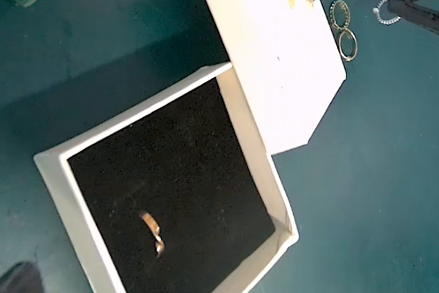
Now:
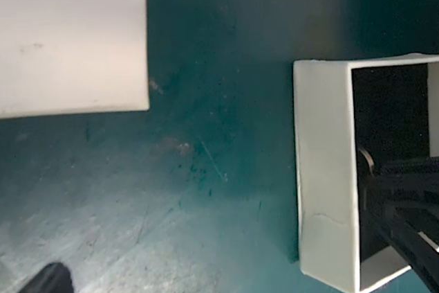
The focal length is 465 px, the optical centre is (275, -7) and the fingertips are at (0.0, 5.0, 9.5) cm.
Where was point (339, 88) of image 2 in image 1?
[66, 180]
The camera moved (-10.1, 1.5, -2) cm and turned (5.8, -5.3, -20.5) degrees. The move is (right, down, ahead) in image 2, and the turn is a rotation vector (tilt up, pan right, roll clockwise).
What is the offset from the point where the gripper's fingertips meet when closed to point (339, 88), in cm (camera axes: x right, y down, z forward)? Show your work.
In image 1: (66, 180)
Lens distortion: small
With the camera's turn undone = (66, 180) rotated by (-5.8, 5.3, 20.5) degrees = (49, 148)
Disparity in x = 49 - 339 = -290 px
Pixels from centre = 49 - 275 = -226 px
Depth = (focal length × move right - pixels from centre × move ahead) / disparity = (465 × (-10.1) - (-226) × (-2)) / (-290) = (-4696.5 - 452) / (-290) = -5148.5 / (-290) = 17.8 cm
Right of the camera ≈ 2.5 cm
Down from the camera ≈ 3.4 cm
Offset = (right, down, depth) - fingertips = (2.5, 3.4, 17.8) - (0.0, 5.0, 9.5) = (2.5, -1.6, 8.3) cm
Between the fingers? no
